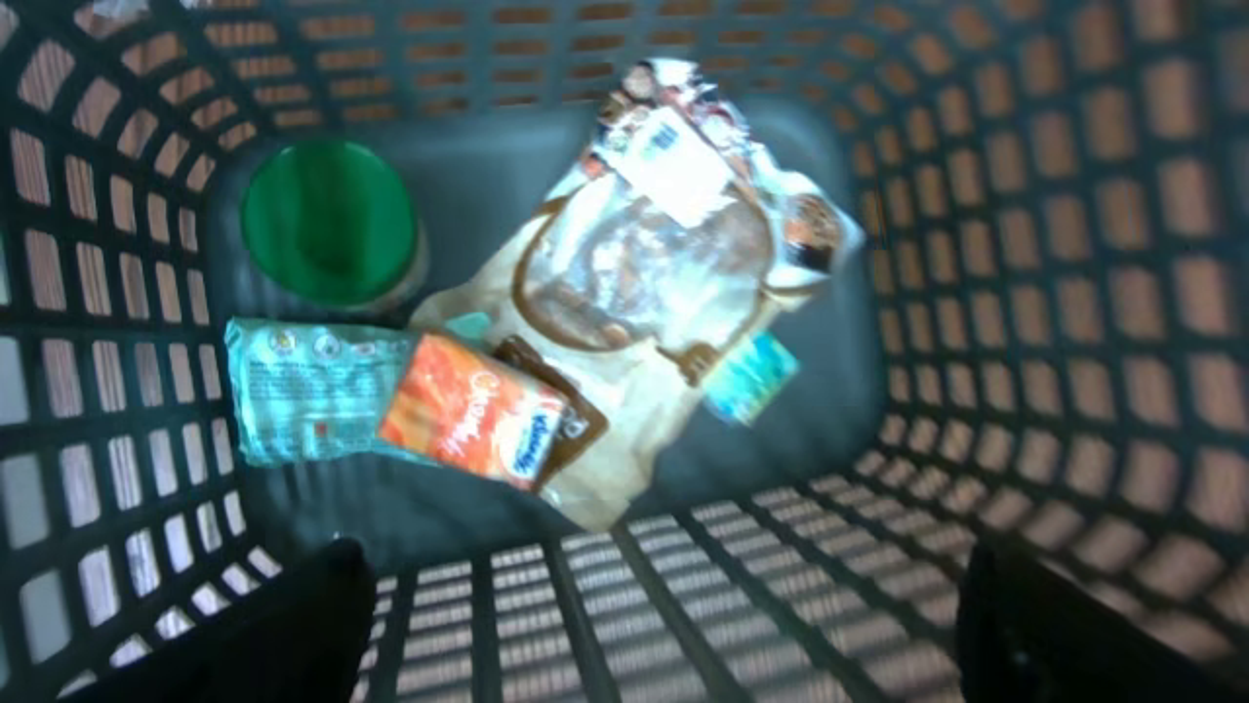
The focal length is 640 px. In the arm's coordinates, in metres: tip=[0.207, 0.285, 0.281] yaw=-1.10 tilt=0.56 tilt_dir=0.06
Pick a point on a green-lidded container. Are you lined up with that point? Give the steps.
Green-lidded container: pixel (328, 221)
Where the gripper would land: (520, 450)
Gap right in the image ≈ -0.079 m
Gap up in the image ≈ 0.093 m
Image right, in the arm's axes = (cos(yaw), sin(yaw)) = (cos(-1.10), sin(-1.10)) = (0.454, -0.891)
Image up, in the arm's axes = (-sin(yaw), cos(yaw)) = (0.891, 0.454)
Move = gap right * image right + gap up * image up = -0.079 * (0.454, -0.891) + 0.093 * (0.891, 0.454) = (0.047, 0.113) m
Goal = tip + move = (0.207, 0.285) + (0.047, 0.113) = (0.254, 0.398) m
Length of the move = sqrt(0.047^2 + 0.113^2) = 0.122 m
Lined up (within 0.02 m)? 0.122 >= 0.02, so no
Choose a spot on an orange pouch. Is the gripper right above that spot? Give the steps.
Orange pouch: pixel (469, 422)
Where the gripper would land: (520, 450)
Gap right in the image ≈ -0.022 m
Gap up in the image ≈ 0.012 m
Image right, in the arm's axes = (cos(yaw), sin(yaw)) = (cos(-1.10), sin(-1.10)) = (0.454, -0.891)
Image up, in the arm's axes = (-sin(yaw), cos(yaw)) = (0.891, 0.454)
Move = gap right * image right + gap up * image up = -0.022 * (0.454, -0.891) + 0.012 * (0.891, 0.454) = (0.001, 0.025) m
Goal = tip + move = (0.207, 0.285) + (0.001, 0.025) = (0.208, 0.310) m
Length of the move = sqrt(0.001^2 + 0.025^2) = 0.025 m
Lined up (within 0.02 m)? 0.025 >= 0.02, so no
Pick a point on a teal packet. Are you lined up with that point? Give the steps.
Teal packet: pixel (293, 387)
Where the gripper would land: (520, 450)
Gap right in the image ≈ -0.104 m
Gap up in the image ≈ 0.026 m
Image right, in the arm's axes = (cos(yaw), sin(yaw)) = (cos(-1.10), sin(-1.10)) = (0.454, -0.891)
Image up, in the arm's axes = (-sin(yaw), cos(yaw)) = (0.891, 0.454)
Move = gap right * image right + gap up * image up = -0.104 * (0.454, -0.891) + 0.026 * (0.891, 0.454) = (-0.024, 0.104) m
Goal = tip + move = (0.207, 0.285) + (-0.024, 0.104) = (0.183, 0.389) m
Length of the move = sqrt((-0.024)^2 + 0.104^2) = 0.107 m
Lined up (within 0.02 m)? 0.107 >= 0.02, so no
